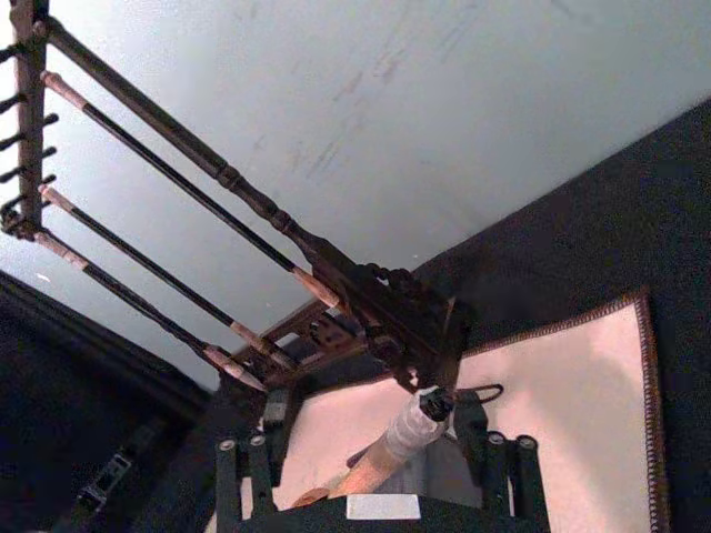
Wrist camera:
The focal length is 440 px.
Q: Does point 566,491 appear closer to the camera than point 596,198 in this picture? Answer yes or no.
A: Yes.
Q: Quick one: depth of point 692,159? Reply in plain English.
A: It's about 10.0 inches away.
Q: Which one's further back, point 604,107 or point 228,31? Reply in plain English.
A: Farther: point 228,31
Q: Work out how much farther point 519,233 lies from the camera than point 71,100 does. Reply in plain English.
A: Roughly 4.4 inches farther from the camera.
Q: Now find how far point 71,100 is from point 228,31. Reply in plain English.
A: Best guess: 6.8 inches.
